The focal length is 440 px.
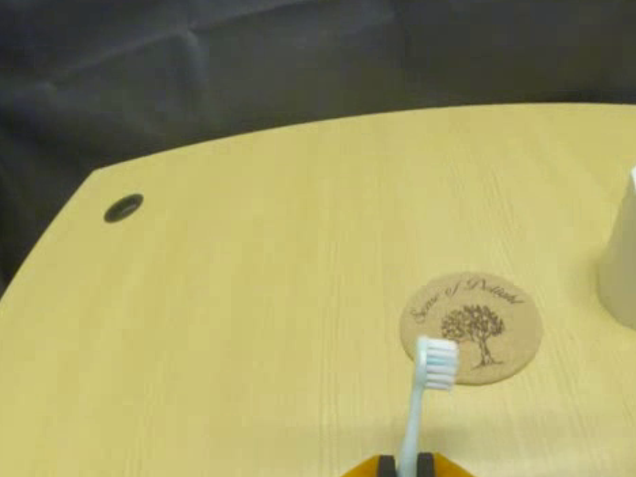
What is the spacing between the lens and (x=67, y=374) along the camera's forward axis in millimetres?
325

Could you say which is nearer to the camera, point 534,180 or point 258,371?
point 258,371

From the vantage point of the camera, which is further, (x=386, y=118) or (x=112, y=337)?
(x=386, y=118)

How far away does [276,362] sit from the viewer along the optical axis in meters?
0.289

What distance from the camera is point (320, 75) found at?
0.660 metres

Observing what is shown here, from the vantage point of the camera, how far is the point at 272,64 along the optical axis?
2.153 ft

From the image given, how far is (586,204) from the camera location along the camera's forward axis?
34.5 cm

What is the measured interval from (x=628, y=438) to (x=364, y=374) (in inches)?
6.82

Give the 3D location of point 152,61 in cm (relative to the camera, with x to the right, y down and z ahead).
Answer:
(-29.9, -34.9, 66.3)

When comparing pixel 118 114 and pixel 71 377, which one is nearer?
pixel 71 377

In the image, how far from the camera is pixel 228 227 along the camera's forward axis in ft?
1.414

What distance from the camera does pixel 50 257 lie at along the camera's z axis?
1.608ft

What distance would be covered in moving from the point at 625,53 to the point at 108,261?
813 mm

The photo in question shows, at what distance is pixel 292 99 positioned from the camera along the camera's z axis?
0.695 metres

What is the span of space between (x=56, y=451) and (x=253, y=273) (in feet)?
0.801

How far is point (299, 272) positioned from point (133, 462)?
213 mm

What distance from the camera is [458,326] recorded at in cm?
27.3

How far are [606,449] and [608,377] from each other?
0.184 feet

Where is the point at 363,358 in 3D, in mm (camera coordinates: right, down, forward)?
(28, 89, 274)

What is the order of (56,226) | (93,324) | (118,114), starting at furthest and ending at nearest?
(118,114) → (56,226) → (93,324)

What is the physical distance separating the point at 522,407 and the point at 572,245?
0.169 meters

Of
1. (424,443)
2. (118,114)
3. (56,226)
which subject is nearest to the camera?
(424,443)

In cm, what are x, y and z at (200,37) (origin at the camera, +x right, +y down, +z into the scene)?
(-20.7, -37.4, 62.9)
